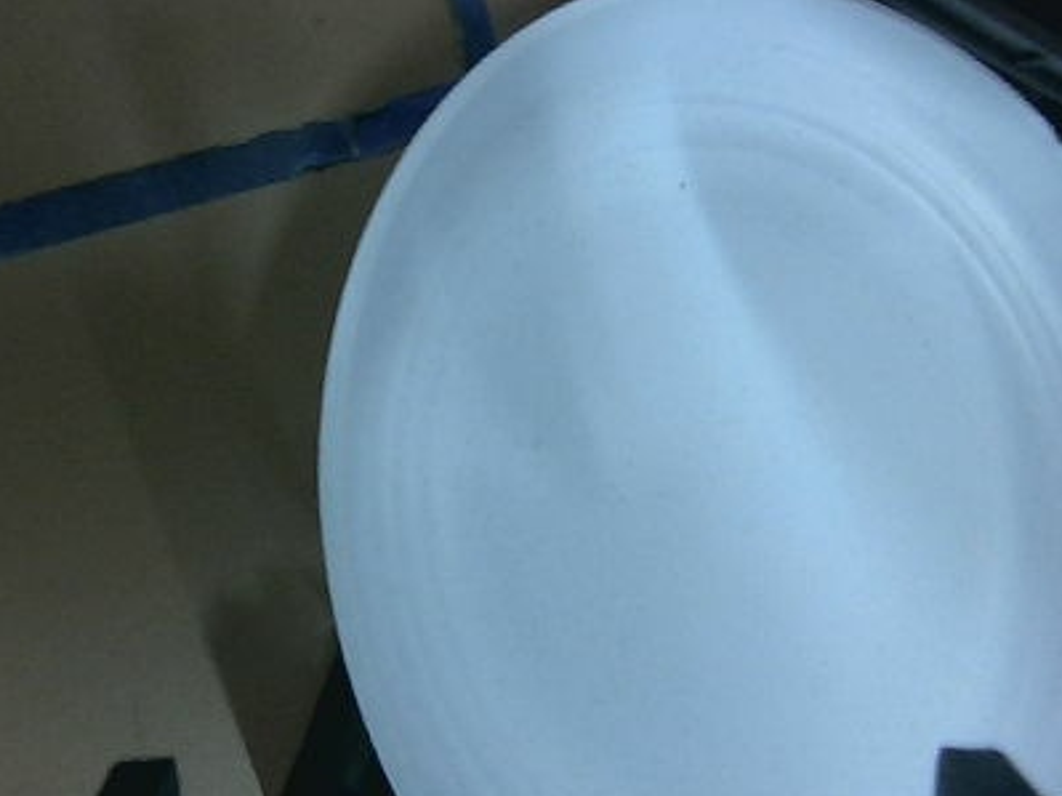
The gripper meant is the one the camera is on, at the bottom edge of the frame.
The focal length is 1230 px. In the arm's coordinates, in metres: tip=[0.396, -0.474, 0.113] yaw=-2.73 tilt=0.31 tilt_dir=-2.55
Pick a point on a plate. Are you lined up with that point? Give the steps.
Plate: pixel (767, 443)
Where the gripper would land: (435, 664)
Offset right in the image: about 0.077 m
Offset up in the image: about 0.031 m
Image right, in the arm's axes = (cos(yaw), sin(yaw)) = (cos(-2.73), sin(-2.73)) = (-0.916, -0.400)
Image up, in the arm's axes = (-sin(yaw), cos(yaw)) = (0.400, -0.916)
Move = offset right * image right + offset up * image up = 0.077 * (-0.916, -0.400) + 0.031 * (0.400, -0.916) = (-0.058, -0.059) m
Target = tip + move = (0.396, -0.474) + (-0.058, -0.059) = (0.338, -0.533) m
Distance to move = sqrt((-0.058)^2 + (-0.059)^2) = 0.083 m
Lined up (within 0.02 m)? 0.083 >= 0.02, so no
